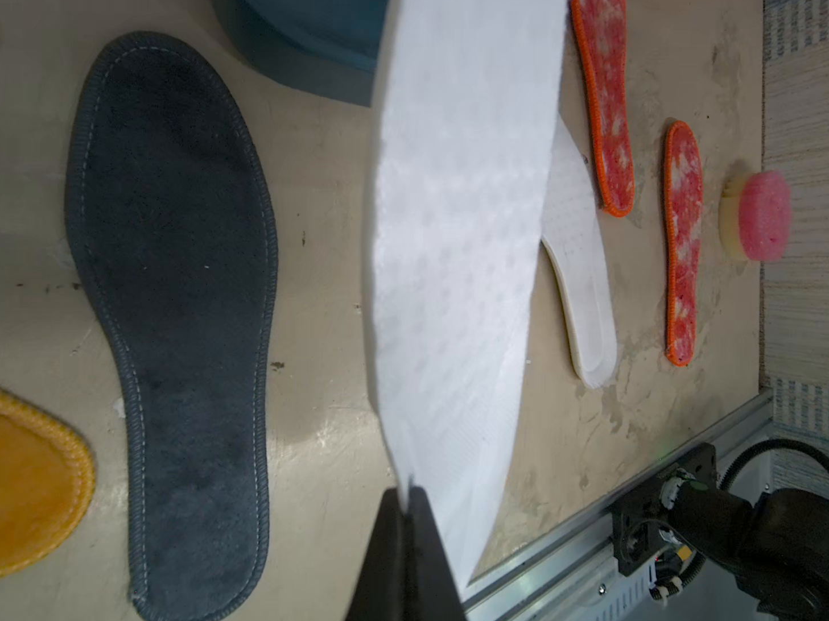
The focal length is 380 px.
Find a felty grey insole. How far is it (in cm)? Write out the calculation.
Pixel: (171, 227)
Edge pixels: (135, 32), (238, 605)
Size in the image = sqrt((238 - 135)^2 + (605 - 32)^2) = 582 px
True size ≈ 26.2 cm
Depth = focal length * true size / size in the image = 380 * 26.2 / 582 = 17.1 cm
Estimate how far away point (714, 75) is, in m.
0.444
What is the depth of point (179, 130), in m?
0.175
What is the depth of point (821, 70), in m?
0.497
